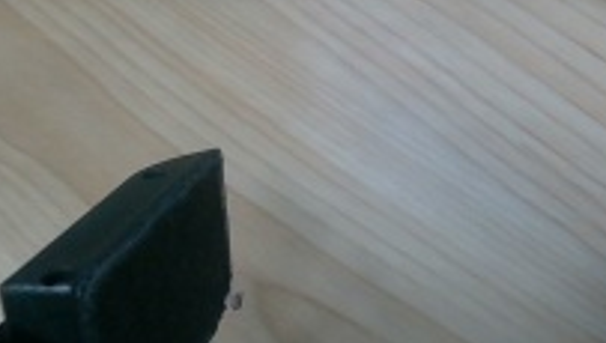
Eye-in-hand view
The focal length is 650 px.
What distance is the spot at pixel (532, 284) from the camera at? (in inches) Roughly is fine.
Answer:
~5 inches
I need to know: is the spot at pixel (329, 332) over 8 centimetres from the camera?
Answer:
yep
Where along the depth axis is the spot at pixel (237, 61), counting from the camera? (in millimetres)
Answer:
~154 millimetres
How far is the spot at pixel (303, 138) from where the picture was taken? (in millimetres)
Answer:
~140 millimetres
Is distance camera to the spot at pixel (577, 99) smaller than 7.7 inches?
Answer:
yep
